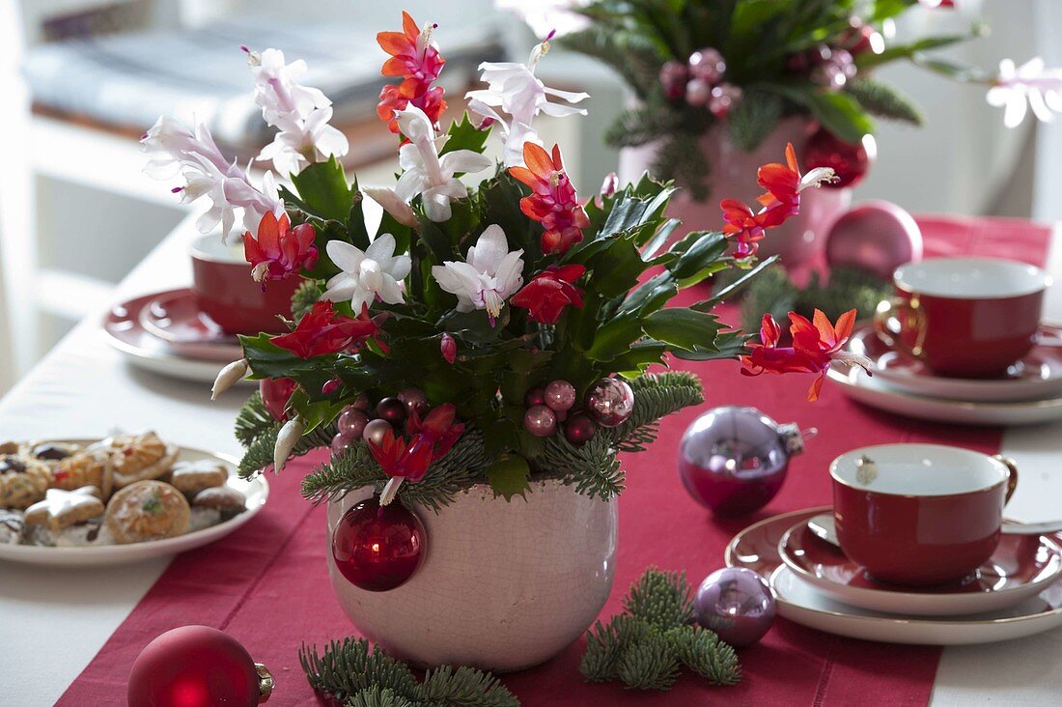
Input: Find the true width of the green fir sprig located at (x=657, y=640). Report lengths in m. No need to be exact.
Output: 0.07 metres.
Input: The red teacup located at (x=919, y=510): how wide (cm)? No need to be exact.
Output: 8 centimetres.
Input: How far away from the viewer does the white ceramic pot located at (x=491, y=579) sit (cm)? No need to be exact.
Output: 88 centimetres.
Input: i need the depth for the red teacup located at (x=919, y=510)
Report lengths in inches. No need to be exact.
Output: 36 inches.
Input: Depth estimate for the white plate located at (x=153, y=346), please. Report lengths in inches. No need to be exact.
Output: 50 inches.
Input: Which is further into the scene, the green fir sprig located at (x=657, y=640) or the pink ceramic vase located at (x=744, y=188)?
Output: The pink ceramic vase.
